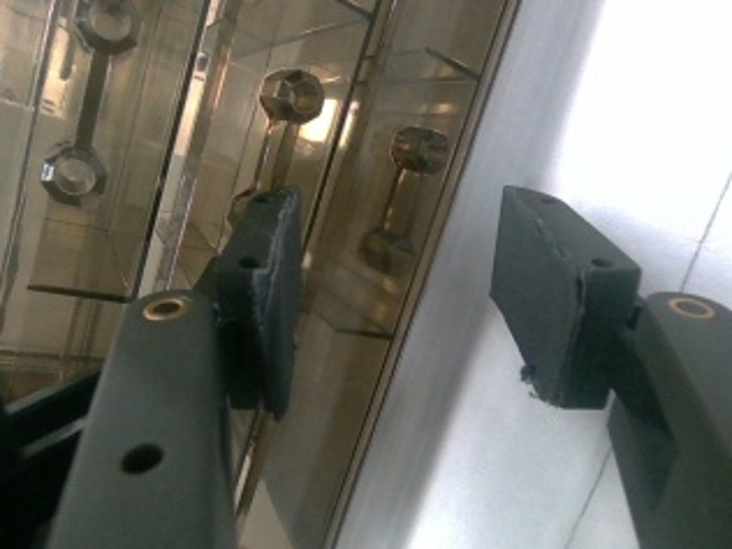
Please tell me the depth of pixel <121, 98> as seen from the camera.
Answer:
87 mm
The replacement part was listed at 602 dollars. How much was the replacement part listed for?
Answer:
It was listed for 602 dollars.
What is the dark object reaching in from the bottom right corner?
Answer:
A gripper finger
Which is at a greater distance from the camera, pixel <313, 364> or pixel <195, 413>?
Answer:
pixel <313, 364>
Okay, how far behind pixel <610, 360> does pixel <223, 167> sit?
Answer:
27 mm
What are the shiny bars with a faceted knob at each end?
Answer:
Handles
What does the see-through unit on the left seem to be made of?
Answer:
It seems to be made of clear plastic, such as acrylic.
distance camera the metal handle at <404, 191>
Answer:
120 mm
